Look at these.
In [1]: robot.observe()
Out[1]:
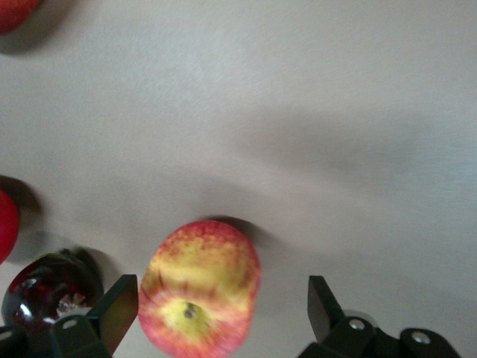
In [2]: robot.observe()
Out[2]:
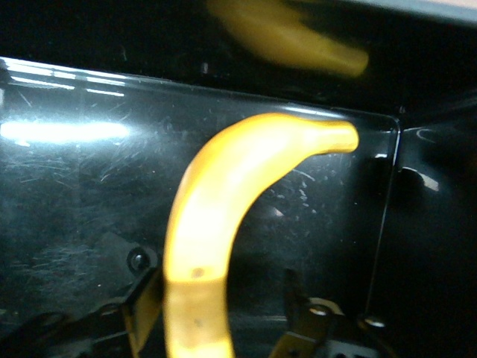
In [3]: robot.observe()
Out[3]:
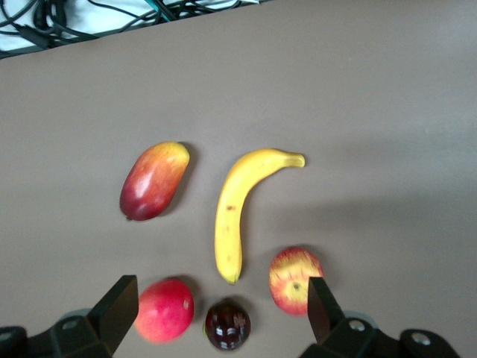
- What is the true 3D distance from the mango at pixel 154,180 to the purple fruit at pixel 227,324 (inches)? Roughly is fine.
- 8 inches
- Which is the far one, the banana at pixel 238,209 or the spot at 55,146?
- the spot at 55,146
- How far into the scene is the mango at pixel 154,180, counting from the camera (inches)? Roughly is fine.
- 14 inches
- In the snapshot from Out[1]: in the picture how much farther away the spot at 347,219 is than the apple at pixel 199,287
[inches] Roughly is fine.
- 2 inches
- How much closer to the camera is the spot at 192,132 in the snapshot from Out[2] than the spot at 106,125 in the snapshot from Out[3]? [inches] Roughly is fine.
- 10 inches
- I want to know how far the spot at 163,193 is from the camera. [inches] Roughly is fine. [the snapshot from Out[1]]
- 8 inches
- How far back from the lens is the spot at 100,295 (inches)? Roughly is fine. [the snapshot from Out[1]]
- 8 inches
